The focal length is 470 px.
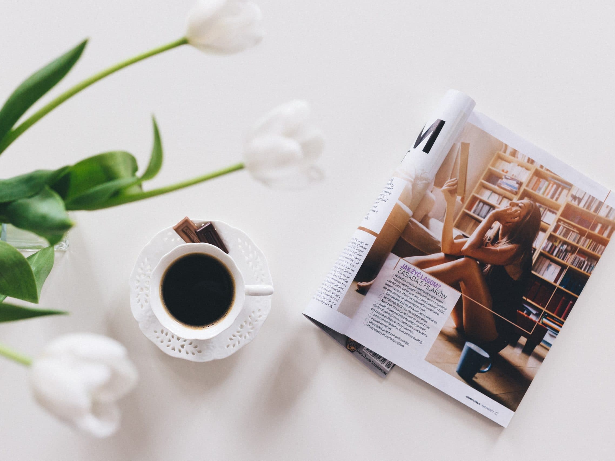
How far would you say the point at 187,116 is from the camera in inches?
25.3

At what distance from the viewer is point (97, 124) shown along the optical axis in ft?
2.07

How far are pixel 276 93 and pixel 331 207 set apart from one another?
176 millimetres

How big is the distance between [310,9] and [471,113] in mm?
268

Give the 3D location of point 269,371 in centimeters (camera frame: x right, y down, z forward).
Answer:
(-5, 19, 64)

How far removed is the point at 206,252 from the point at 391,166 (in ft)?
0.94

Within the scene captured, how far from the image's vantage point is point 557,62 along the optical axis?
682mm

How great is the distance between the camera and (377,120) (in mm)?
663

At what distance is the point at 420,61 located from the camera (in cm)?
67

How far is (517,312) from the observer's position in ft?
2.15

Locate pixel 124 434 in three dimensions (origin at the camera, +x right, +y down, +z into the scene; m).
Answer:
(-0.24, 0.27, 0.62)

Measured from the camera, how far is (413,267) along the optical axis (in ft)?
2.11

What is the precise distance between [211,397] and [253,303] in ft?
0.48

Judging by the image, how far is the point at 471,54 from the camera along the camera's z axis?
673 mm

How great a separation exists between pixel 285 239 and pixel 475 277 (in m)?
0.27

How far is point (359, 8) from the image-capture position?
0.66m

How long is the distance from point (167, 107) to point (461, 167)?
0.41 m

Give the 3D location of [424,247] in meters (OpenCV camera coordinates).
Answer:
(0.16, 0.02, 0.64)
